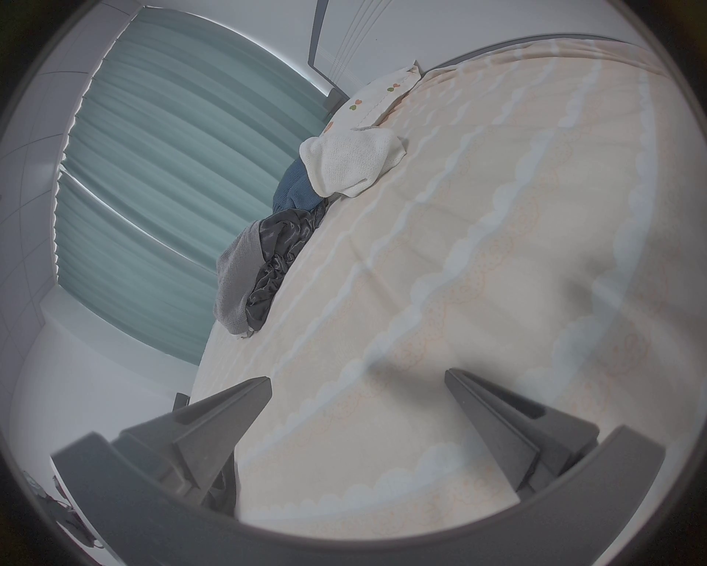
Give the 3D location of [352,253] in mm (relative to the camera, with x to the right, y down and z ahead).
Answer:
(0, -33, 206)

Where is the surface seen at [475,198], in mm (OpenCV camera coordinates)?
(87, -61, 115)

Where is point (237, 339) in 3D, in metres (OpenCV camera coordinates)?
(-0.297, 0.145, 0.437)

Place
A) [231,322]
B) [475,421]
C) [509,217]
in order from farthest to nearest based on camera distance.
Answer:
[231,322], [509,217], [475,421]

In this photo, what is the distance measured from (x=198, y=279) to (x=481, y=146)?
2.099 meters

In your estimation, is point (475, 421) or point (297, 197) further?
point (297, 197)

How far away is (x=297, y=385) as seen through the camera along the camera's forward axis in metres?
0.168

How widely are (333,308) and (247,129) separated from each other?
1.557 metres

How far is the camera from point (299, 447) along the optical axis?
0.126 meters

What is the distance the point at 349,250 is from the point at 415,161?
0.134m

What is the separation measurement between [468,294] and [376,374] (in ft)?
0.240

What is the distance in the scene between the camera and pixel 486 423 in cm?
5.2

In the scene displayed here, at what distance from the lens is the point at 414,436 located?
7.9 cm

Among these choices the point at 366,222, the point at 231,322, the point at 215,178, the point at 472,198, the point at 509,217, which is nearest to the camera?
the point at 509,217

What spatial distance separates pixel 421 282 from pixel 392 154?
0.208m

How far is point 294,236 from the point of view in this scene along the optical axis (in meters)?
0.357

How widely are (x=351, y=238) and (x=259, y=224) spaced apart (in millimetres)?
222

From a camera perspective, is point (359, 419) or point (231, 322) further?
point (231, 322)

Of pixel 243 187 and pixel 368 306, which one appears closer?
pixel 368 306

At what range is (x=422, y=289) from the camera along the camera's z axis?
11.8 cm

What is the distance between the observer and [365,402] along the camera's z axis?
109mm

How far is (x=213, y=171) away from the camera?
3.560 ft

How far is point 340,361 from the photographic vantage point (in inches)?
5.65
